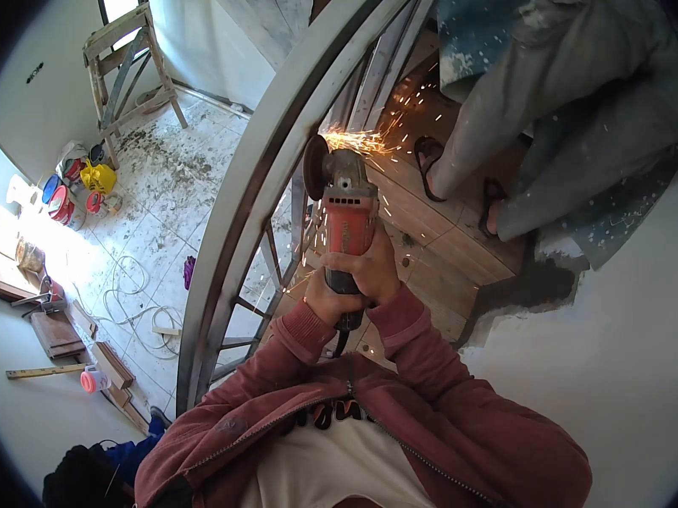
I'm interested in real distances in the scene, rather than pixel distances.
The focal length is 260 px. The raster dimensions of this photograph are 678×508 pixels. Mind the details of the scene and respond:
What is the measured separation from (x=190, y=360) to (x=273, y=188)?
11.88 inches

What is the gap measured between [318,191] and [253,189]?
9.3 cm

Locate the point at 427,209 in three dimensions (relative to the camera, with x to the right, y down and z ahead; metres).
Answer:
(0.293, -0.148, 0.827)

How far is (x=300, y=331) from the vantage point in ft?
1.063

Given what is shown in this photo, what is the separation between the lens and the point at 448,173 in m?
0.599

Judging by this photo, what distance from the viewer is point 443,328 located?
0.934 metres

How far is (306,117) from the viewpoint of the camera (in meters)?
0.306

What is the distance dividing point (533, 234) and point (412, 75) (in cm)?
76.8

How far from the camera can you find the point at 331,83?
28.5 cm

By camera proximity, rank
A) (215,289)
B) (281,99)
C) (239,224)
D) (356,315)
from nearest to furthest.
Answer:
1. (281,99)
2. (239,224)
3. (215,289)
4. (356,315)

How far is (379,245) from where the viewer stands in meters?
0.327

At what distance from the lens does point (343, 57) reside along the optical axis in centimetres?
26.8

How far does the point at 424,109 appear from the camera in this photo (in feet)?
3.049

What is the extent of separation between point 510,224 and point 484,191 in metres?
0.240

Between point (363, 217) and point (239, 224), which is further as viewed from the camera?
point (363, 217)

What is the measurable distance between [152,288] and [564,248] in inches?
92.49

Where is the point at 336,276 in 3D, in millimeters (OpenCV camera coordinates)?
(-3, 29, 337)

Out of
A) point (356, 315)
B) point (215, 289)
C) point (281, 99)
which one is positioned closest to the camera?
point (281, 99)

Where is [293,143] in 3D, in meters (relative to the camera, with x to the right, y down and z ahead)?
(-0.061, -0.145, 0.318)

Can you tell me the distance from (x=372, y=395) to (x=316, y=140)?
317 millimetres

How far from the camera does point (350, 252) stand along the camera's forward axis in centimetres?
32.2

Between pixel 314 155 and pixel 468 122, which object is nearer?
pixel 314 155
